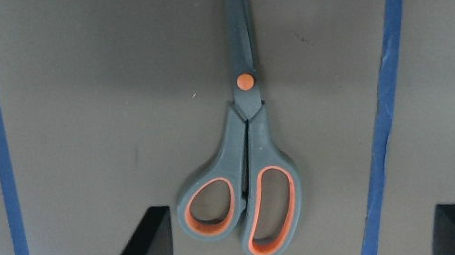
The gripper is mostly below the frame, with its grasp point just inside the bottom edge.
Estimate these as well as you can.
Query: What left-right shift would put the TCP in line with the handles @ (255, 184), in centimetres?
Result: Left by 1.9 cm.
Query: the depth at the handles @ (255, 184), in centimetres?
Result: 26.4 cm.
